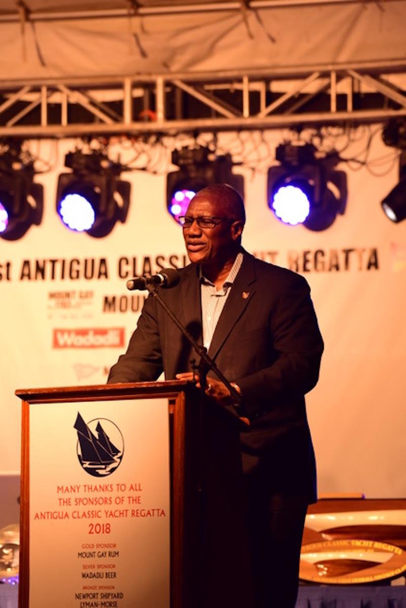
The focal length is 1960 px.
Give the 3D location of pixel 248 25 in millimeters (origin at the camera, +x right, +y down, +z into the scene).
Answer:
(352, -2158, 15219)

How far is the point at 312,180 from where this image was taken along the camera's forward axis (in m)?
15.1

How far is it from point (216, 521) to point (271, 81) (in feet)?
30.1

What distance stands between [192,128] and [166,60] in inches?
23.4

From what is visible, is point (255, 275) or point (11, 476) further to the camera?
point (11, 476)

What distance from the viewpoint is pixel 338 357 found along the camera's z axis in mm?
15023

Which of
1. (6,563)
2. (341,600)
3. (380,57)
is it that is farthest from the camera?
(380,57)

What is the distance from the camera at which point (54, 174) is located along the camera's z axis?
16.1 metres

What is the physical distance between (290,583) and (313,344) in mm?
965

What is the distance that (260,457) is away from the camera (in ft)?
25.3

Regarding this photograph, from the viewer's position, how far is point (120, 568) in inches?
251

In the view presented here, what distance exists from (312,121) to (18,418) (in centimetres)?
326

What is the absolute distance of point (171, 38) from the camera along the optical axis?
15375 mm

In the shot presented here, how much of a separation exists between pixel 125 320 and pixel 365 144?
2.35 meters

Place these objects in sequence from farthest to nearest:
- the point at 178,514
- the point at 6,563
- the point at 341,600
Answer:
the point at 6,563
the point at 341,600
the point at 178,514

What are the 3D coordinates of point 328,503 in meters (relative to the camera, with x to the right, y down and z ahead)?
(0.82, 1.30, 12.84)

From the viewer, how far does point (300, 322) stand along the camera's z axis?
7844mm

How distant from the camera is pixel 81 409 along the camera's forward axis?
258 inches

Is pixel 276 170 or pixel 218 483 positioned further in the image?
pixel 276 170

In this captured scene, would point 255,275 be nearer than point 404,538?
Yes

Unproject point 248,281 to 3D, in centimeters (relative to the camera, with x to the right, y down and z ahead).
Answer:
(19, -9, 806)

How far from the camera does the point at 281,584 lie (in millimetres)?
7500

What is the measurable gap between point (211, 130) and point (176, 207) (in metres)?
0.78
